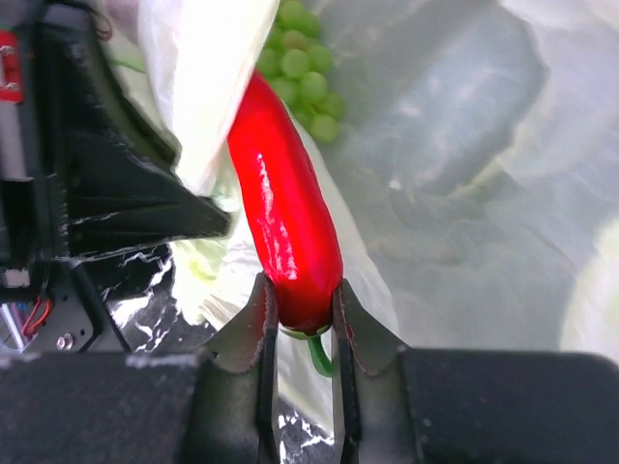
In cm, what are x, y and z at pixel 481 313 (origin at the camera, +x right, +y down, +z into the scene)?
(10.1, 4.7, 22.7)

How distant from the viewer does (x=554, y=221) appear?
214 mm

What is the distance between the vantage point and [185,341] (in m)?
0.31

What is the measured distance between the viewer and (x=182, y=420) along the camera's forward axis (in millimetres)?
33

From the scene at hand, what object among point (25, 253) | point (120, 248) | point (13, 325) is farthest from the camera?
point (13, 325)

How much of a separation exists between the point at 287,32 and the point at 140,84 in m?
0.14

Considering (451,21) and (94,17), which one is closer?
(94,17)

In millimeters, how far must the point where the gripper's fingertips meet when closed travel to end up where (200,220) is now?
77

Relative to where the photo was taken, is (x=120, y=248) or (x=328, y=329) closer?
(x=328, y=329)

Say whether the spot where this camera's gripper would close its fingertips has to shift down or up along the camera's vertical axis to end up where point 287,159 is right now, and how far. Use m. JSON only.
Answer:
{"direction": "up", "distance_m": 0.045}

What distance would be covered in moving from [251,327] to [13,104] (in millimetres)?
97

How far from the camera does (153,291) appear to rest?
32.8 cm

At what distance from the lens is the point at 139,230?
18.2 cm

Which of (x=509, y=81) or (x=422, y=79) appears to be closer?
(x=509, y=81)

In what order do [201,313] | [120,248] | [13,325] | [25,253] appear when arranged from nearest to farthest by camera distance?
[25,253] → [120,248] → [201,313] → [13,325]

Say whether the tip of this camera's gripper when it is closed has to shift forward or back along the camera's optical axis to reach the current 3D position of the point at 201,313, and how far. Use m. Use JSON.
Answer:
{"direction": "forward", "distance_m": 0.057}

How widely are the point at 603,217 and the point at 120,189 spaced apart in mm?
247

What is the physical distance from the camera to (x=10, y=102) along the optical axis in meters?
0.11

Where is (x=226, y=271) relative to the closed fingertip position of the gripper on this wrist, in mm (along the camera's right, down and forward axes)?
(-42, -2, 41)

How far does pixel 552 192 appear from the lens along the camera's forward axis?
0.22 meters

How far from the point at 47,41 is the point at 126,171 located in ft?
0.18

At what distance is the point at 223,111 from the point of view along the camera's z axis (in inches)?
5.04

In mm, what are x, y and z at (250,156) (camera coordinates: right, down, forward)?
(-21, -27, 128)

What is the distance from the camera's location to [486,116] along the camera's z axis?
23.1cm

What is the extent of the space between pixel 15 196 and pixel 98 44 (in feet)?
0.21

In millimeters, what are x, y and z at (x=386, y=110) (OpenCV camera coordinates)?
(49, -85, 256)
